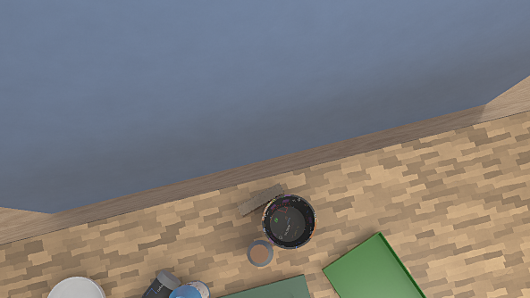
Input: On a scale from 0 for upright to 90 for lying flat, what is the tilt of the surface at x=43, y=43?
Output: roughly 0 degrees
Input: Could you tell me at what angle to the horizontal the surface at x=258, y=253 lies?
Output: roughly 0 degrees
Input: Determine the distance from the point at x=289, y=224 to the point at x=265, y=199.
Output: roughly 7cm
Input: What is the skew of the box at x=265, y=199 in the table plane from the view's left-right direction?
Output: roughly 30 degrees
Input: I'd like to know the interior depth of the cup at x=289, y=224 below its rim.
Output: roughly 8cm
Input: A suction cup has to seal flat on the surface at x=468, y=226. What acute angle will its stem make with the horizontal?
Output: roughly 90 degrees
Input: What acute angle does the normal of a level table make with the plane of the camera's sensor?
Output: roughly 75 degrees
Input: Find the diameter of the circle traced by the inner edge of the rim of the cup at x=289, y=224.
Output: roughly 9cm
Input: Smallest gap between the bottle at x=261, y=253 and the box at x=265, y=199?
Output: roughly 5cm
